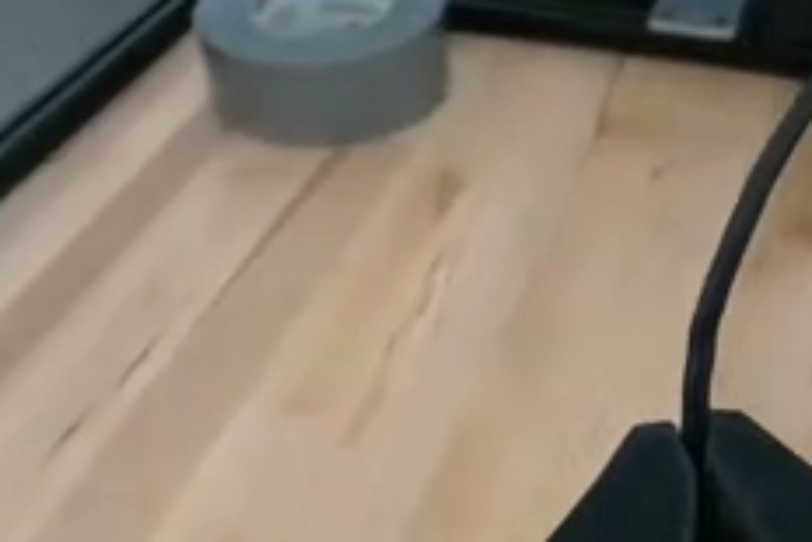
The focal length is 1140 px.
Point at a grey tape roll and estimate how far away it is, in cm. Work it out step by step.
Location: (316, 26)
Endpoints: (205, 53), (443, 42)
Span in pixels = √((443 - 205)² + (53 - 42)²) = 238 px
True span ≈ 12.4 cm
Distance from the camera = focal length · true span / span in pixels = 1140 · 12.4 / 238 = 59.4 cm
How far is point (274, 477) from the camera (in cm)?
43.3
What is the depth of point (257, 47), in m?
0.59
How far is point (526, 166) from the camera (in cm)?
59.1
